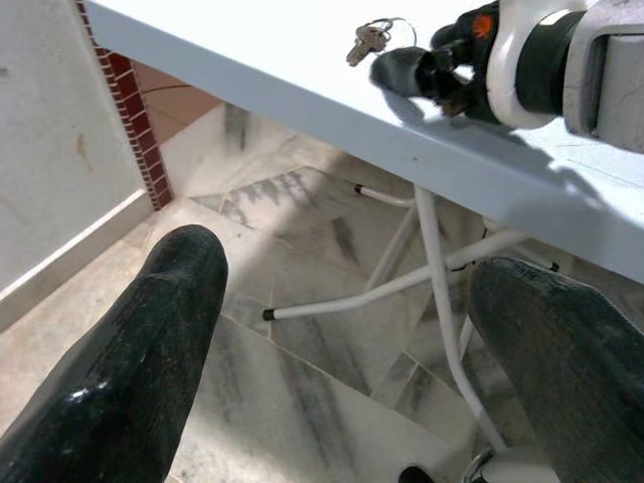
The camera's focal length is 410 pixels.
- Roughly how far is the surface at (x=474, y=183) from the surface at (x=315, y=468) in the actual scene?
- about 73.8 centimetres
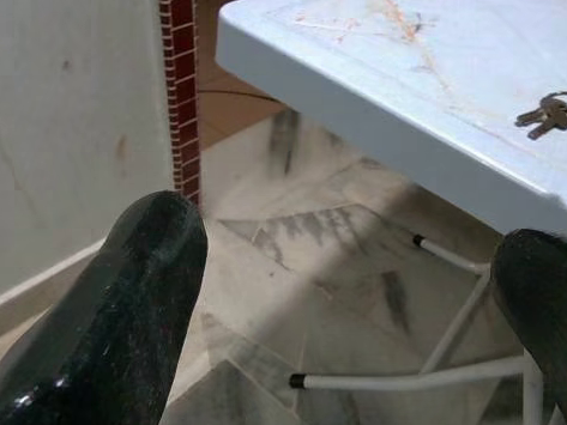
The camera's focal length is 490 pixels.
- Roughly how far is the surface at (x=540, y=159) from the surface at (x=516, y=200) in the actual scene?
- about 3.3 centimetres
